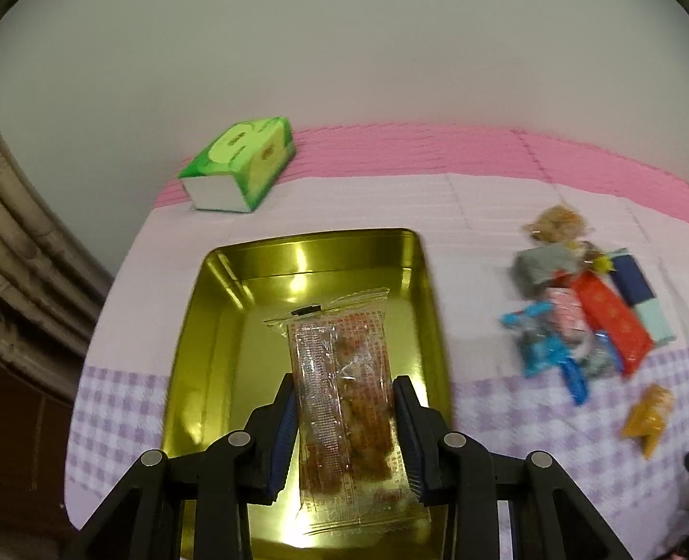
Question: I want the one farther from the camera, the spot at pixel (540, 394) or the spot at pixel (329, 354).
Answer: the spot at pixel (540, 394)

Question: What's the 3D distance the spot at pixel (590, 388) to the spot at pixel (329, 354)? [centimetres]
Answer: 22.1 centimeters

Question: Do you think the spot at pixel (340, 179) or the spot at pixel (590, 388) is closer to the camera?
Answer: the spot at pixel (590, 388)

